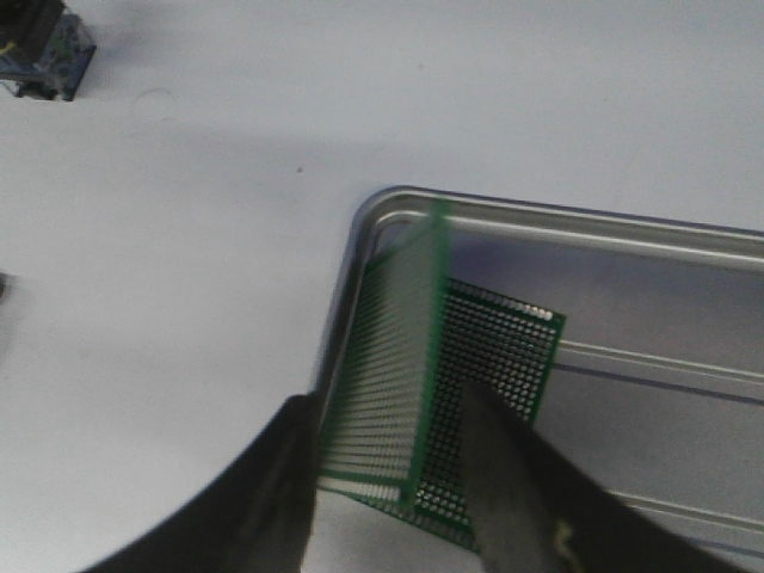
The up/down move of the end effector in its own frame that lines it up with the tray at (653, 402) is 1.3 in down.
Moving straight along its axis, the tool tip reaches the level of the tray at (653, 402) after 2.5 in.
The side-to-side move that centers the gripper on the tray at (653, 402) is 3.3 in right.
